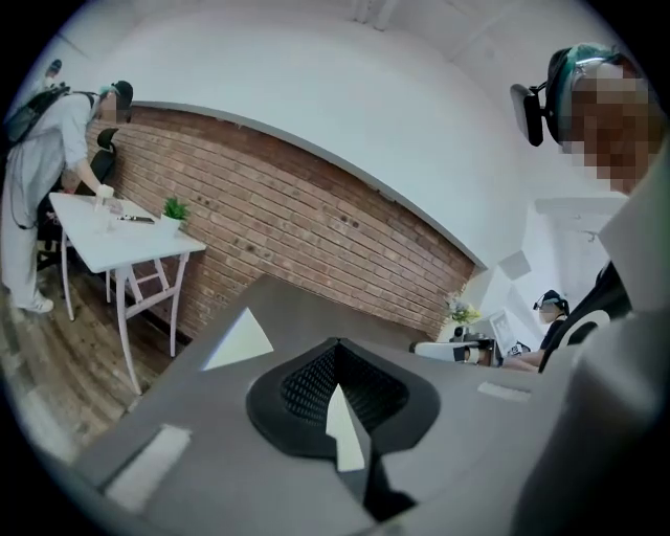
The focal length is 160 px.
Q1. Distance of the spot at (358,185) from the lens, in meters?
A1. I'd say 0.774 m.

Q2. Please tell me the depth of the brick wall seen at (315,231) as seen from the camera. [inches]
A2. About 30.9 in from the camera.

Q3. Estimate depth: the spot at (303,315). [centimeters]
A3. Around 56.7 cm.

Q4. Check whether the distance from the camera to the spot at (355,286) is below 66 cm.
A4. no

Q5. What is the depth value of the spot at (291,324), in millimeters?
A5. About 483 mm.

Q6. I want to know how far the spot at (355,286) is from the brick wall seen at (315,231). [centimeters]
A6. Looks like 37.0 cm.

